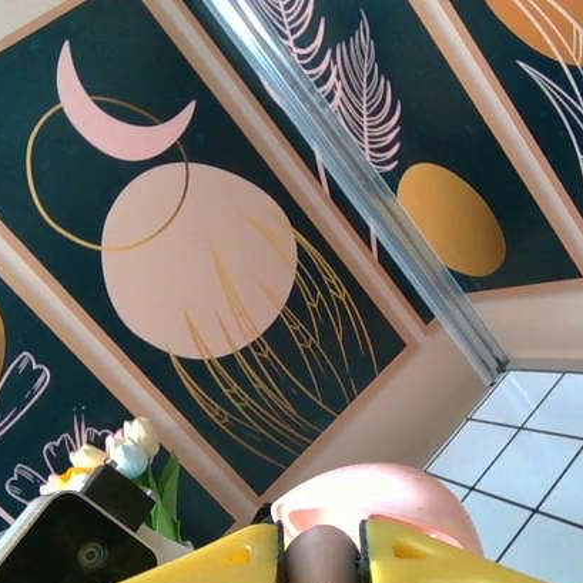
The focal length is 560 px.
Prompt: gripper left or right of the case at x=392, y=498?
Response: left

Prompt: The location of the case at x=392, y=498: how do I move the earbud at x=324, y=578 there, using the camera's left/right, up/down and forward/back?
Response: right 1.4 cm, up 0.6 cm, forward 2.2 cm

